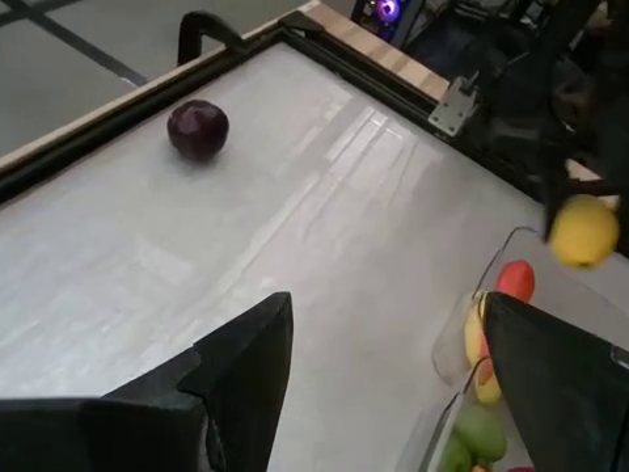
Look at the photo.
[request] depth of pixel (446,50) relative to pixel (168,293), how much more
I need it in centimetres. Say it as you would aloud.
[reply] Two hundred one centimetres
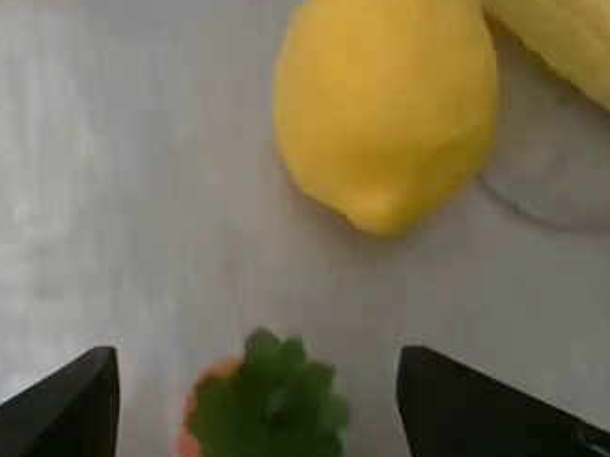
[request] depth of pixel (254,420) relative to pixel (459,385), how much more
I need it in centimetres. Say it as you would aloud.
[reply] Three centimetres
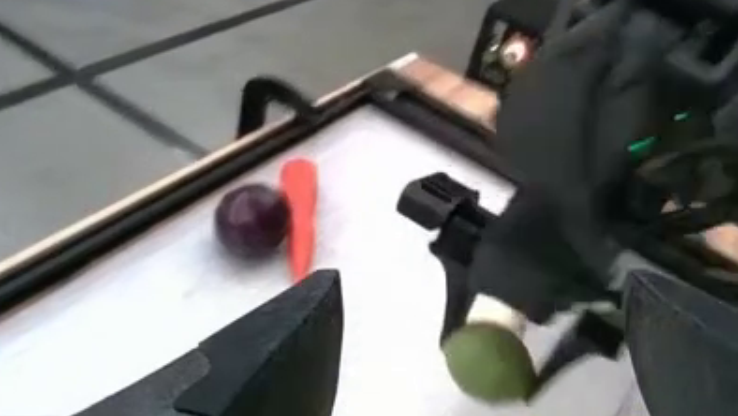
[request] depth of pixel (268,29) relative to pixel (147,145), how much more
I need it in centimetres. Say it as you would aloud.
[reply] Seventy-eight centimetres
